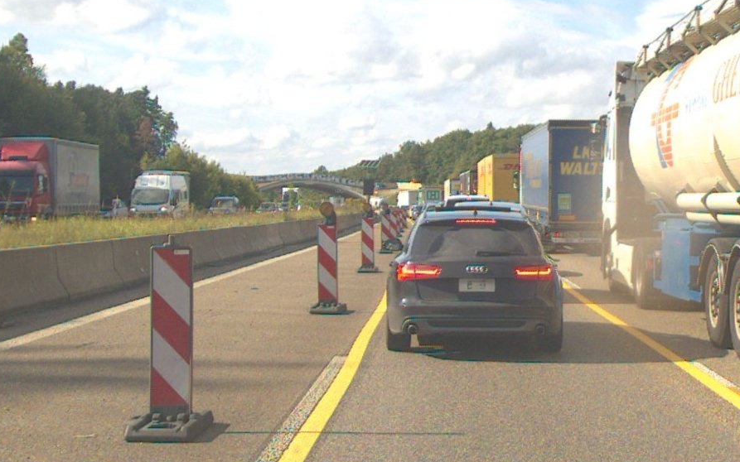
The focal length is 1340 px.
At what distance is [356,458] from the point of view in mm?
8185

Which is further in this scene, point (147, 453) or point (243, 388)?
point (243, 388)

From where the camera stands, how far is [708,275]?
15102mm

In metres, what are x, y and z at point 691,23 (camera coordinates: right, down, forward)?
(3.93, -2.42, 16.05)

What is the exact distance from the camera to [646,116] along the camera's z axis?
64.5 feet

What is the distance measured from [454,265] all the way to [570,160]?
28.1 metres

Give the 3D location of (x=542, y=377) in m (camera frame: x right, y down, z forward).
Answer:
(1.53, 1.24, 11.82)

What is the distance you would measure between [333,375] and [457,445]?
3.66 metres

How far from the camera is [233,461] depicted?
27.8 feet

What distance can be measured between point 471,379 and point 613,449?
3375 mm

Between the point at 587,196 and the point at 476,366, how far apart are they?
94.0 ft

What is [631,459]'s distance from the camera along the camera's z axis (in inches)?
318

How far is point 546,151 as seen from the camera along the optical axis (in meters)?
40.9

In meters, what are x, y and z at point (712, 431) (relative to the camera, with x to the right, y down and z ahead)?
(2.33, 1.31, 9.00)

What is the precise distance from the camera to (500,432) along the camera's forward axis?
9.06 m

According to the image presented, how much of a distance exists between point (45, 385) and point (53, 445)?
2863 millimetres

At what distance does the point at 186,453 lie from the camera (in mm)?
8670

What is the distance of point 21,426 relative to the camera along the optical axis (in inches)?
362

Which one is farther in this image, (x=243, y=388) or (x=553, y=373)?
(x=553, y=373)

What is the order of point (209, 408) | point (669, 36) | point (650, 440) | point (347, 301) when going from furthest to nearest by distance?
1. point (347, 301)
2. point (669, 36)
3. point (209, 408)
4. point (650, 440)

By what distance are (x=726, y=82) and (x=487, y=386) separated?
4.58 m

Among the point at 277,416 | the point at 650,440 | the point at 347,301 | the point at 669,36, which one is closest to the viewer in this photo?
the point at 650,440
